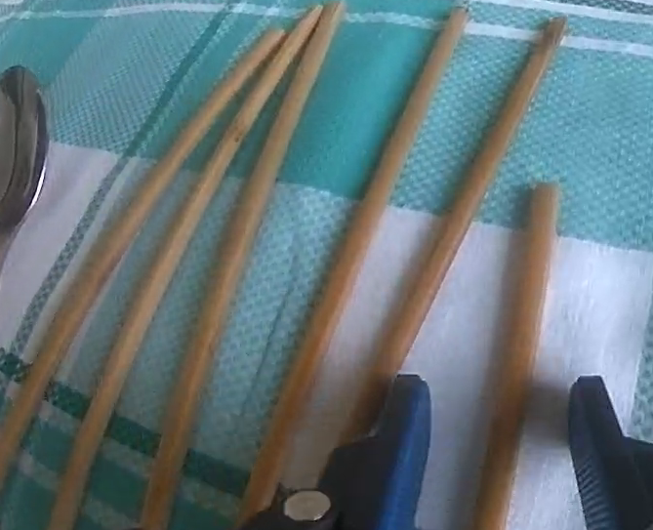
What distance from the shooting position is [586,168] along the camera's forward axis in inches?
5.52

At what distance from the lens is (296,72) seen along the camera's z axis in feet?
0.60

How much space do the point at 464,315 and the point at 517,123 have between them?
5.8 cm

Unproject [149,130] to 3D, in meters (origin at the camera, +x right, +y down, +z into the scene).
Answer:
(-0.062, -0.044, 0.195)

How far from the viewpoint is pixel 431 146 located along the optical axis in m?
0.16

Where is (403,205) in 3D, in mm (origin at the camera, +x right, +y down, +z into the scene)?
(19, -15, 151)

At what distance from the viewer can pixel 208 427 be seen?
0.14 metres

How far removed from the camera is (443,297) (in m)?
0.14

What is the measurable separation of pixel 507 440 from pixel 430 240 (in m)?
0.05

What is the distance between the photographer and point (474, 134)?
15.6cm

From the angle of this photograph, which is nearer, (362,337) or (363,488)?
(363,488)

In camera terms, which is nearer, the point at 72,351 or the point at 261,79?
the point at 72,351

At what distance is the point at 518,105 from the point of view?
0.15m

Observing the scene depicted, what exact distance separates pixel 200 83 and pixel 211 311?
8.9 cm

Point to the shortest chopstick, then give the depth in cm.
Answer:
[507,437], 11.6 cm

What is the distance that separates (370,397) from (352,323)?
0.02 m

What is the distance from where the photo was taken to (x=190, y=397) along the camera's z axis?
0.460ft

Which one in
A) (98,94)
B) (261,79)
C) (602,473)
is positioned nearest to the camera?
(602,473)
